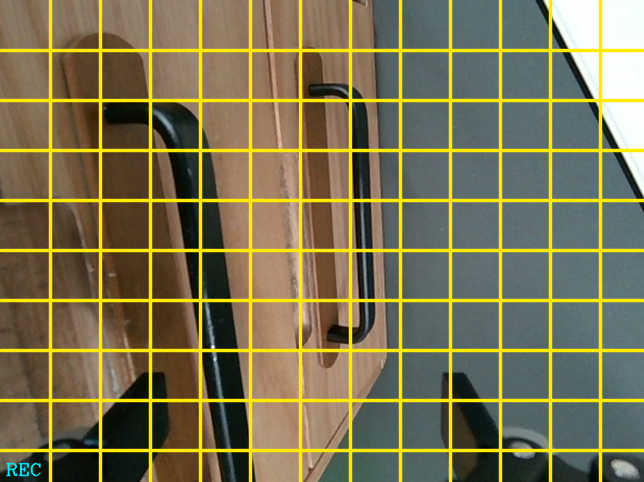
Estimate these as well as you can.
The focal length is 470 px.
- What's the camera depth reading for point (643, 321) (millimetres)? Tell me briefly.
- 357mm from the camera.
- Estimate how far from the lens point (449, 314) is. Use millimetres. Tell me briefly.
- Roughly 427mm.
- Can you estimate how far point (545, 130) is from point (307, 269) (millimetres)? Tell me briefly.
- 210mm
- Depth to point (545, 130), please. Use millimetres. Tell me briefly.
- About 345mm.
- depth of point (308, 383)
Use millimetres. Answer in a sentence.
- That's 307mm.
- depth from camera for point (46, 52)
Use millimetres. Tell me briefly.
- 135mm.
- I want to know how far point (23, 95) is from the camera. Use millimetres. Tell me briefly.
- Depth: 129mm.
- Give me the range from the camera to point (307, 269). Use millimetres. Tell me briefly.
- About 295mm.
